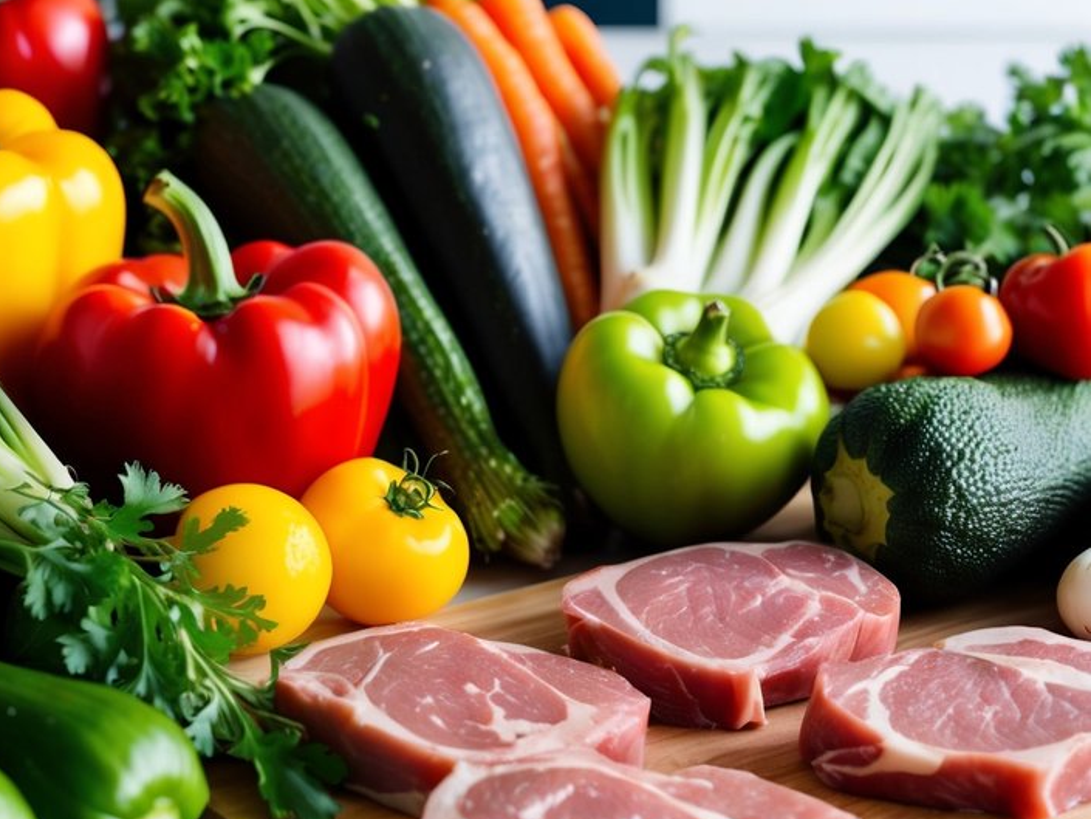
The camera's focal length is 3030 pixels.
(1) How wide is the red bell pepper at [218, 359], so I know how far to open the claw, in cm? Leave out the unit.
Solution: 8.6
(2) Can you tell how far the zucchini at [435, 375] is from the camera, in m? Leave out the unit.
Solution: 0.927
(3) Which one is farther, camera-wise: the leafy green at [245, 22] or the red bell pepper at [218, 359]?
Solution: leafy green
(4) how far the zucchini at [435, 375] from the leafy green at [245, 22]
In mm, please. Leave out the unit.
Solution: 157
